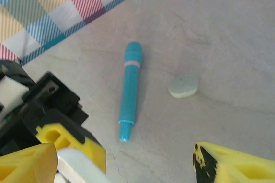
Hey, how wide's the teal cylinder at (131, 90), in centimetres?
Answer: about 3.3 centimetres
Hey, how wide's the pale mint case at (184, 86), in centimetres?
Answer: about 5.8 centimetres
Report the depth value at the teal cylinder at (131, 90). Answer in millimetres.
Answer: about 412 millimetres
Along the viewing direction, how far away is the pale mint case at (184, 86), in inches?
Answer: about 14.9 inches
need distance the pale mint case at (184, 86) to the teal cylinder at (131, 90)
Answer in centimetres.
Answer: about 10.8 centimetres
